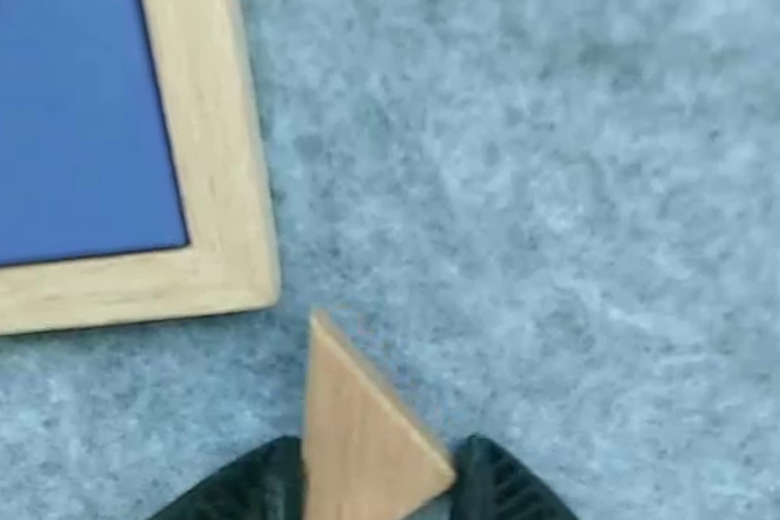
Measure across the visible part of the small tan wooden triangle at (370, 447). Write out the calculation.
Real size ≈ 2.4 cm
Endpoints: (302, 445), (447, 451)
Size in the image = √((447 - 302)² + (451 - 445)²) = 145 px
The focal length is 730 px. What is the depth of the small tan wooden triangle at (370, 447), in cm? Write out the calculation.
Distance = focal length · real size / size in the image = 730 · 2.4 / 145 = 12.1 cm
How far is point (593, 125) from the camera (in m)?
0.110
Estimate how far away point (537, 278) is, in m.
0.119
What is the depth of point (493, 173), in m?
0.113
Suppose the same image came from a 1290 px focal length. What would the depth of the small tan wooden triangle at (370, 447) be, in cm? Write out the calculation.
Distance = focal length · real size / size in the image = 1290 · 2.4 / 145 = 21.4 cm
